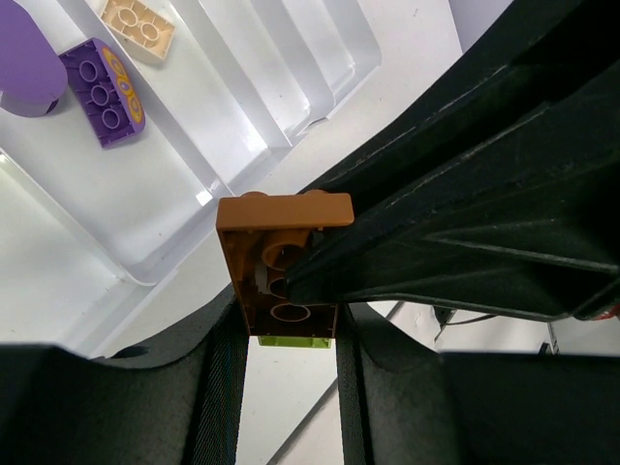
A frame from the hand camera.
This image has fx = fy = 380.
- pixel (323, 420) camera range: 41.0 centimeters
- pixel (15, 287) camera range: 23.8 centimeters
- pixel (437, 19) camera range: 60.7 centimeters
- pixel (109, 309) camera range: 27.3 centimeters
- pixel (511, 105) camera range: 8.5 centimeters
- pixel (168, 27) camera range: 28.7 centimeters
